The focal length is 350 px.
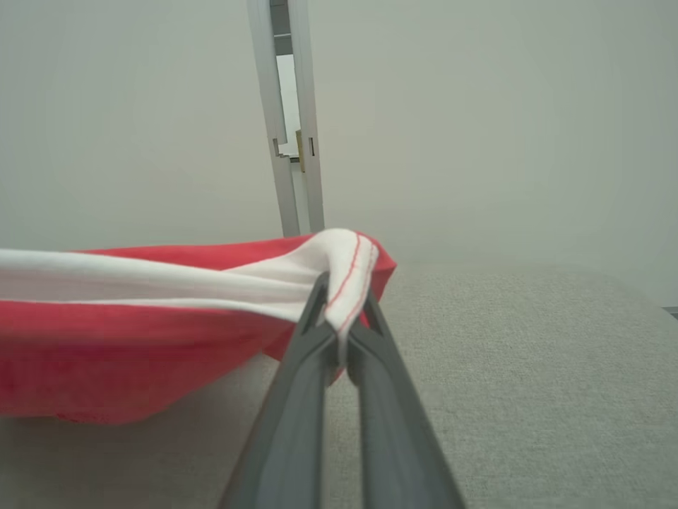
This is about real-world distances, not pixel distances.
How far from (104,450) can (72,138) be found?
73.7 centimetres

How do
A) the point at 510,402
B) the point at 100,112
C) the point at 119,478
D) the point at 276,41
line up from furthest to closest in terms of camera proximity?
the point at 100,112
the point at 276,41
the point at 510,402
the point at 119,478

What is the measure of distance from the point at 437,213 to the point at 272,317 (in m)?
0.678

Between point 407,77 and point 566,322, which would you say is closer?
point 566,322

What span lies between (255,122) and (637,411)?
68.8 cm

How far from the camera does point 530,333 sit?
13.36 inches

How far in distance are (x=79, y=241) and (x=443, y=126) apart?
34.29 inches

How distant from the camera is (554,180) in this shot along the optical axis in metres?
0.690

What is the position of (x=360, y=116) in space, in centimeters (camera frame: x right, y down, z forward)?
(4.1, -26.1, 65.8)

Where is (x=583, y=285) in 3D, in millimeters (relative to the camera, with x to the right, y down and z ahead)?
(295, 38, 424)

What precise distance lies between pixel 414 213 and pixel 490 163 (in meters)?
0.172

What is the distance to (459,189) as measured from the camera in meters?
0.708

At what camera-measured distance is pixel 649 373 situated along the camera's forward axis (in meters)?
0.290

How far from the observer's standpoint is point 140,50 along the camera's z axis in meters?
0.634

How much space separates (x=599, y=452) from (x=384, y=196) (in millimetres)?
561

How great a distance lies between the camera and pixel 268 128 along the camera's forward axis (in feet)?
2.247

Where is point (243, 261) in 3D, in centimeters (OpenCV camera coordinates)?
(-3.1, 0.2, 11.1)

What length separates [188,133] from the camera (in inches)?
27.50

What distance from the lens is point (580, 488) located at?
211mm

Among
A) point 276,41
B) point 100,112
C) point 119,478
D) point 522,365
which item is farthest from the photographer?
point 100,112

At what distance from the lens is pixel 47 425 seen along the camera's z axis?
26.0 cm

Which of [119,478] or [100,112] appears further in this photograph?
[100,112]

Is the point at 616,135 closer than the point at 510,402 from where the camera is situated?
No
